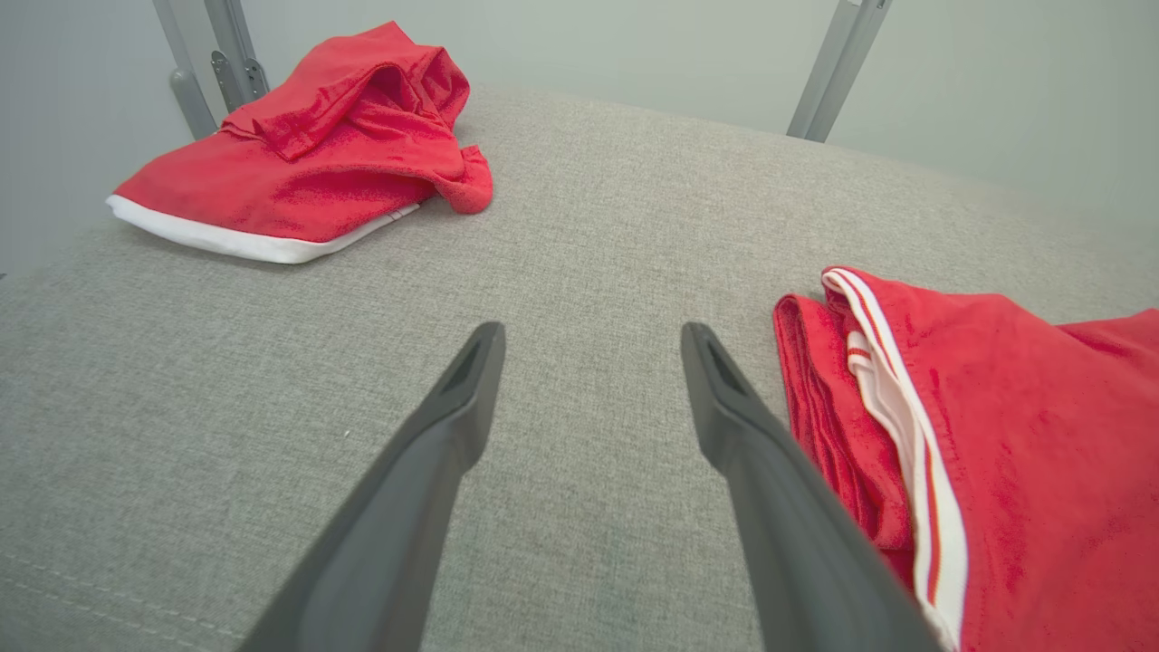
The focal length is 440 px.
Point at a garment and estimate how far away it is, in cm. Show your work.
Pixel: (351, 120)
Edge pixels: (112, 208), (462, 109)
Span in the image = √((462 − 112)² + (208 − 109)²) = 364 px
True span ≈ 19.8 cm
Distance from the camera = focal length × true span / span in the image = 440 × 19.8 / 364 = 23.9 cm
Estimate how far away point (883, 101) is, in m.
0.67
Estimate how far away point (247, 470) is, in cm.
15.2
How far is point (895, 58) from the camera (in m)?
0.63
